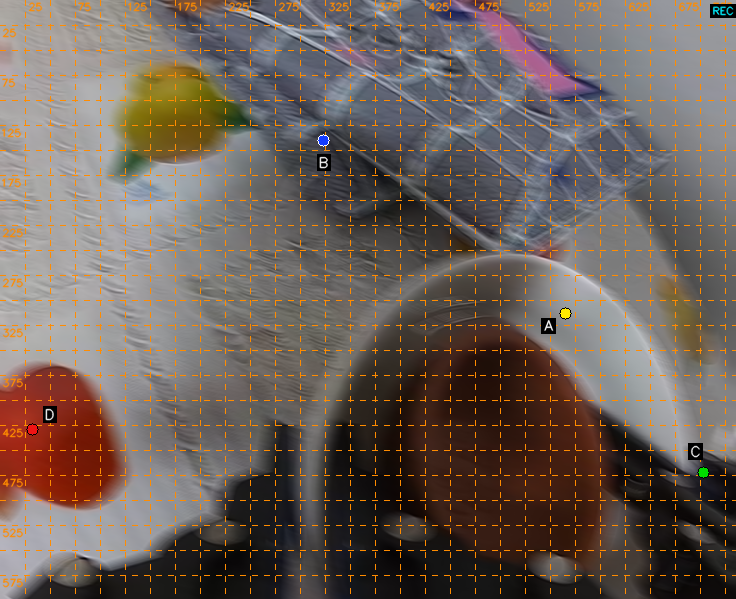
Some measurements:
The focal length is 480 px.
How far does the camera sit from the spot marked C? 11.8 centimetres.
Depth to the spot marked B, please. 19.4 centimetres.
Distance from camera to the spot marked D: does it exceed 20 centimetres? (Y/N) N.
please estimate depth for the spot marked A 13.5 centimetres.
